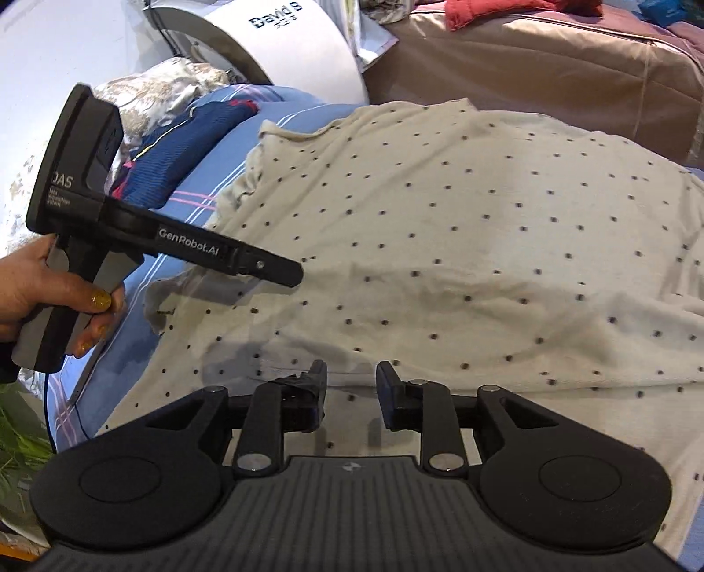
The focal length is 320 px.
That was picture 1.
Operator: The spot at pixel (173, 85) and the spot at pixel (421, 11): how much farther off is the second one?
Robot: Approx. 17.1 cm.
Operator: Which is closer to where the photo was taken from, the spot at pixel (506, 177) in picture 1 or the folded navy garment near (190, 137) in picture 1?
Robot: The spot at pixel (506, 177) in picture 1.
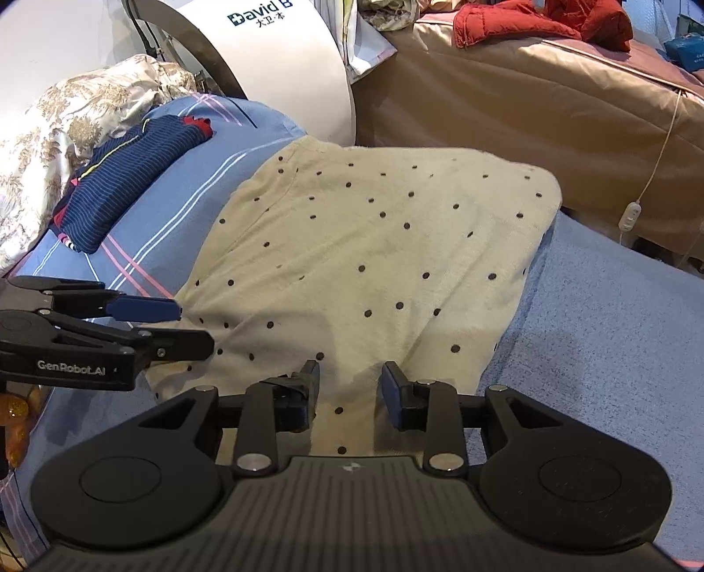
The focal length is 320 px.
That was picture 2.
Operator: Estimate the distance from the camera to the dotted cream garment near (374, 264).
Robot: Approx. 18.0 cm.
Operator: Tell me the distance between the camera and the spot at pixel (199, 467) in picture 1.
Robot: Approx. 5.1 cm.
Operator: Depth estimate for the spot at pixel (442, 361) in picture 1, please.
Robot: Approx. 19.3 cm.
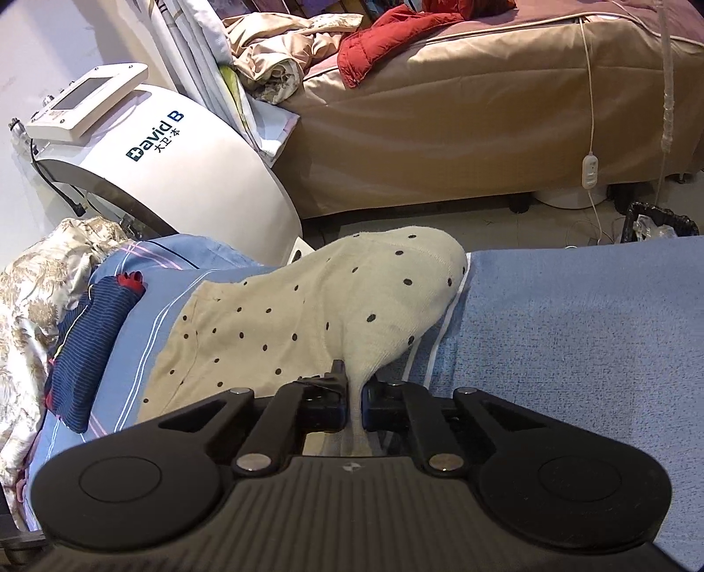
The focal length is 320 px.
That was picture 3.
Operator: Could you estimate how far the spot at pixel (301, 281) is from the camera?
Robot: Approx. 21.6 cm.
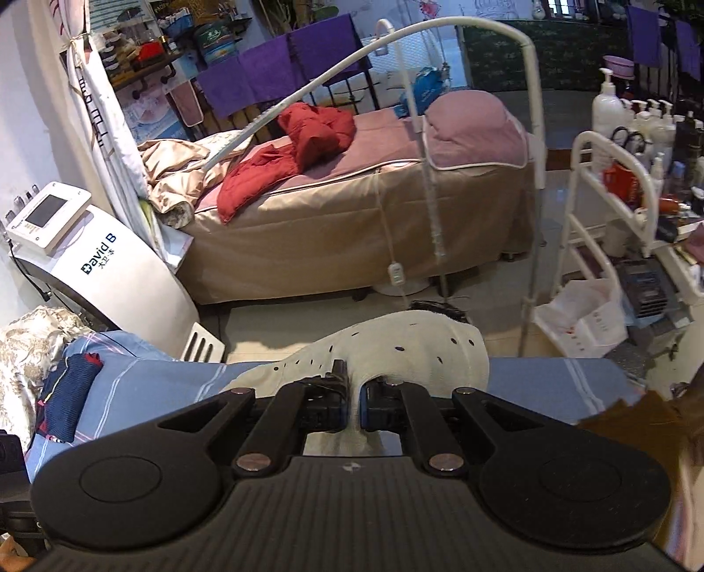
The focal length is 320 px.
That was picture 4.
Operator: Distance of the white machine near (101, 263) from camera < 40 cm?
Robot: No.
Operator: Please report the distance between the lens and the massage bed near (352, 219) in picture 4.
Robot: Approx. 99.1 cm.
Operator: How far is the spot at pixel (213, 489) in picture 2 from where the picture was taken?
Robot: Approx. 4.6 cm.
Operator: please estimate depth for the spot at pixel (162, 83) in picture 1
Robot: Approx. 50.6 cm.
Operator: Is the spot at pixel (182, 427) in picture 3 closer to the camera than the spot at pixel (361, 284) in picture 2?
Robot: Yes.
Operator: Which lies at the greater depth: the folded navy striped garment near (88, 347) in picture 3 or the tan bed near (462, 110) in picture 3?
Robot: The tan bed.
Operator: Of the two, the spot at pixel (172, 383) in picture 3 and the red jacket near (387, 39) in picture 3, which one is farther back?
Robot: The red jacket near (387, 39) in picture 3.
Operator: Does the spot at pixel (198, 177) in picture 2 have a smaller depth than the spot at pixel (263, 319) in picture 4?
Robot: Yes.
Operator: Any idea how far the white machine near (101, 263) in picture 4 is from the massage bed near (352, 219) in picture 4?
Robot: Approx. 85.6 cm.
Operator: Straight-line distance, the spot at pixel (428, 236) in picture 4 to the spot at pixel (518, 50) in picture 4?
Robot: Approx. 240.3 cm.
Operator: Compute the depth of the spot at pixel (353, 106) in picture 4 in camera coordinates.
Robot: Approx. 163.1 cm.
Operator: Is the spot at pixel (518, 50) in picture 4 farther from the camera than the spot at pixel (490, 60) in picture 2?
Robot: Yes.
